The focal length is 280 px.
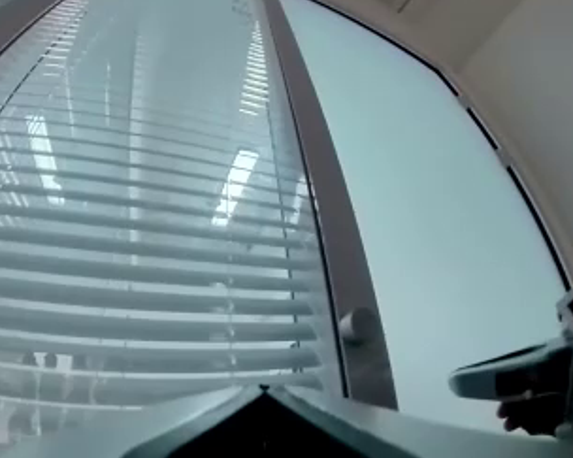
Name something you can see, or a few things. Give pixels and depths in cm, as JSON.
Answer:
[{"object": "grey knob", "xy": [355, 325], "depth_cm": 22.6}]

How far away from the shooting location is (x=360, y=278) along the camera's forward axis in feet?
0.879

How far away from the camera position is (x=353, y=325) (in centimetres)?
22.5

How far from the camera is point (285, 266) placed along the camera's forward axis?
24.8cm

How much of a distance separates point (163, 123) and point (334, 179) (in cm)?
20.3

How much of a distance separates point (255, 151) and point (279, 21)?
0.477m

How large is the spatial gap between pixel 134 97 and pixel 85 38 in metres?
0.162

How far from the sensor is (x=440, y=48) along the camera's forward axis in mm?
1707

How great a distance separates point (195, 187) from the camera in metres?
0.254

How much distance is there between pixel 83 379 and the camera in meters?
0.138

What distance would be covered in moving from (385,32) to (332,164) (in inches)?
44.94

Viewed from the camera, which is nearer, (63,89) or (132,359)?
(132,359)

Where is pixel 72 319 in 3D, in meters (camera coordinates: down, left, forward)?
(0.057, 0.136, 0.147)

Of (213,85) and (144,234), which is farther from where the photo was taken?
(213,85)

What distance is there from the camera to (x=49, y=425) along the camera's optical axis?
12.3cm

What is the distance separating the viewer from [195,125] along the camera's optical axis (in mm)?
298

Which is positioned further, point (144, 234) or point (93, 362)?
point (144, 234)

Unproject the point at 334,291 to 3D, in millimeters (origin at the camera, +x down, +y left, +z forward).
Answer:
(56, -43, 249)
